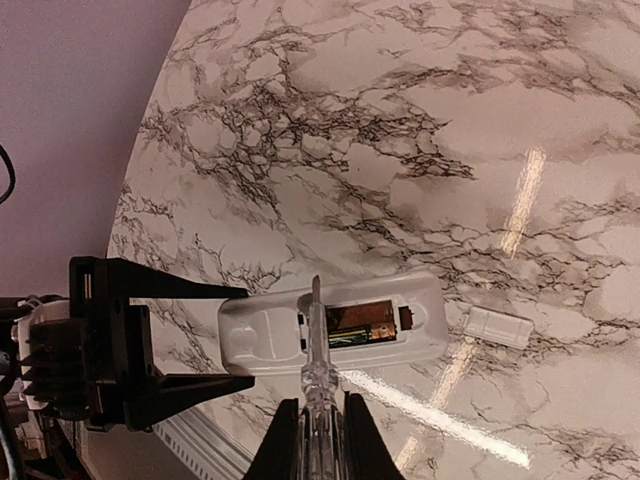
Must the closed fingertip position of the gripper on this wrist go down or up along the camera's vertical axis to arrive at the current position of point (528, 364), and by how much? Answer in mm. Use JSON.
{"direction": "down", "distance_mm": 53}

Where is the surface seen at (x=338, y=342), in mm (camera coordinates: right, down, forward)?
(14, 55, 176)

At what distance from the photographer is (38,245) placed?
50.9cm

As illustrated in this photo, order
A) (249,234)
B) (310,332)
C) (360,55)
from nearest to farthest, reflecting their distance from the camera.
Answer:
(310,332)
(360,55)
(249,234)

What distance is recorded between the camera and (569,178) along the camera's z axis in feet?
0.739

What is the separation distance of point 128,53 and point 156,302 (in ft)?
1.536

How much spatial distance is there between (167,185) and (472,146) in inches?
16.27

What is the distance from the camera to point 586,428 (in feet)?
0.641

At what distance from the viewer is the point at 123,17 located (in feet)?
1.612

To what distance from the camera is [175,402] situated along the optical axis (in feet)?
0.538

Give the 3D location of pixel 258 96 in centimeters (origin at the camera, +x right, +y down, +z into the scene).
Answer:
(-6.7, -17.5, 40.1)

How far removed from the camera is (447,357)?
0.269m

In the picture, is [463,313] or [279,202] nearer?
[463,313]

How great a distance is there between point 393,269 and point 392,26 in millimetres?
254

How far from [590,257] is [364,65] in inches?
11.11

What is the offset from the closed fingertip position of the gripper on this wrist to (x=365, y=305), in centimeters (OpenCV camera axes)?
(2.6, -1.6, 8.3)

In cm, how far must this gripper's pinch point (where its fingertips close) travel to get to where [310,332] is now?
3.4

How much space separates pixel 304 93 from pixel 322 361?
0.328 metres

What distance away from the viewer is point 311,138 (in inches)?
13.99

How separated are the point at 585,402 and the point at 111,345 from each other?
0.345 metres

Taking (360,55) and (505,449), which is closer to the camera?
(505,449)

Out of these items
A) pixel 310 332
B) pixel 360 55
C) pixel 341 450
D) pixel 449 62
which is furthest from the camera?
pixel 360 55

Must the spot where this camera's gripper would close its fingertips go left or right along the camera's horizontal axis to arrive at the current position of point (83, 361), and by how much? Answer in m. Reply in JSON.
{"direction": "left", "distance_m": 0.124}

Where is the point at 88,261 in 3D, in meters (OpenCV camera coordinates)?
(-0.125, 0.013, 0.165)

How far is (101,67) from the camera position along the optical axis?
0.501 meters

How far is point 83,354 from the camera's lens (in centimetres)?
14.9

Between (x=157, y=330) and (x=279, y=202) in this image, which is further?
(x=157, y=330)
